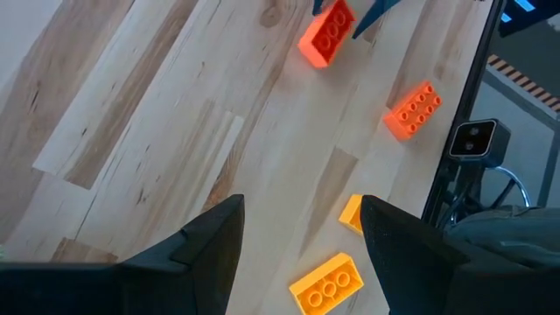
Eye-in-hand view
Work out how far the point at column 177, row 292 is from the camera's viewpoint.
around 0.048 m
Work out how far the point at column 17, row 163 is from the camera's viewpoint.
around 0.215 m
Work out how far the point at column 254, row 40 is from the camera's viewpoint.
around 0.277 m
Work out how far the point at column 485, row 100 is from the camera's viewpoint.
around 1.530 m
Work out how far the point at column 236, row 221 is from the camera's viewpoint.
around 0.089 m
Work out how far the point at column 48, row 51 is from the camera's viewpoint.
around 0.225 m
